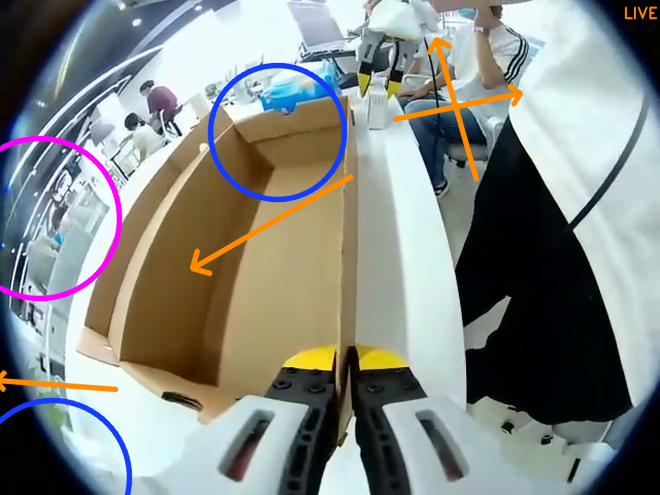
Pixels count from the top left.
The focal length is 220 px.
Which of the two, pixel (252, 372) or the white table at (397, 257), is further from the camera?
white table at (397, 257)
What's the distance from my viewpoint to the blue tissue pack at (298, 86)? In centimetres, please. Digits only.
21.7
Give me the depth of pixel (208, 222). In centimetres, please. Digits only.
19.0
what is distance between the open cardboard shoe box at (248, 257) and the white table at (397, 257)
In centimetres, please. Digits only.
14.6
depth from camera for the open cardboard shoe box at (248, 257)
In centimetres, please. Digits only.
20.8
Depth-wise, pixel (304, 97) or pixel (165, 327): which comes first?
pixel (165, 327)
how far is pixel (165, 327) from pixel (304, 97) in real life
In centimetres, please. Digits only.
29.7
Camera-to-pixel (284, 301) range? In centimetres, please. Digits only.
17.7
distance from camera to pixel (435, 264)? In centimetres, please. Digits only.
17.9
